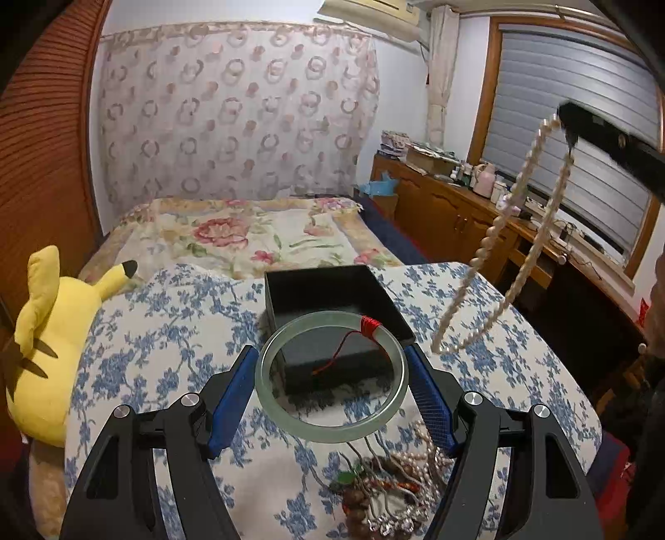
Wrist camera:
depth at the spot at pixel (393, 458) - 177mm
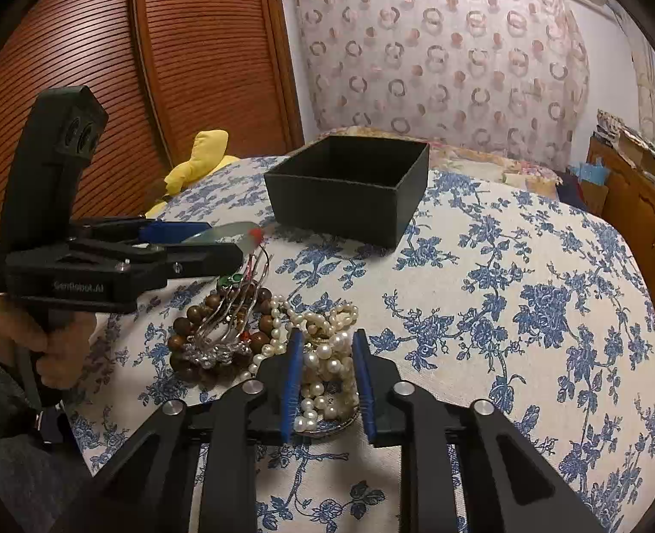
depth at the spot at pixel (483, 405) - 61mm
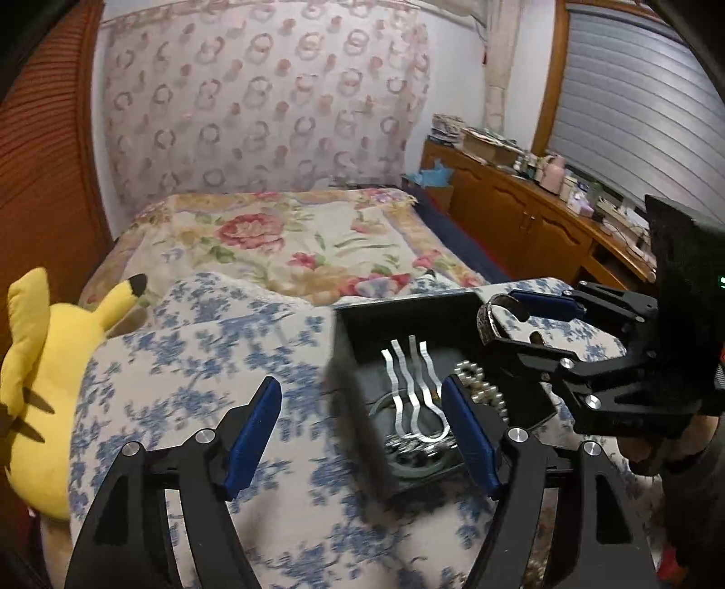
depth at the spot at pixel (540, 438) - 190mm
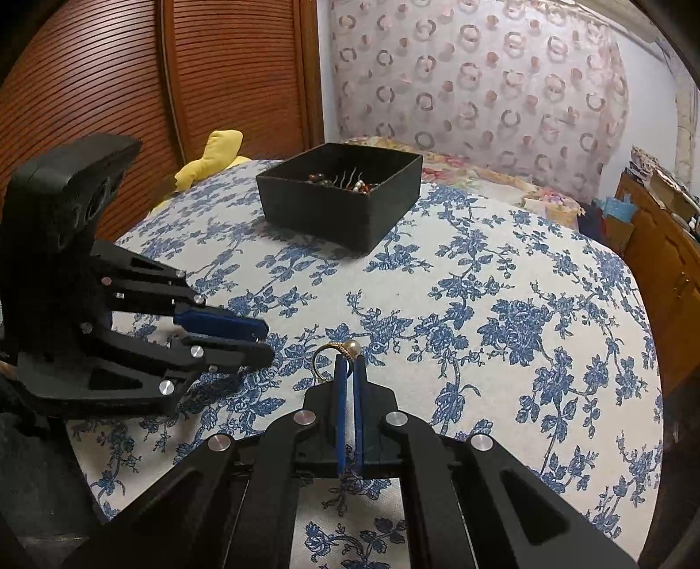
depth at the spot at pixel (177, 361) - 107mm
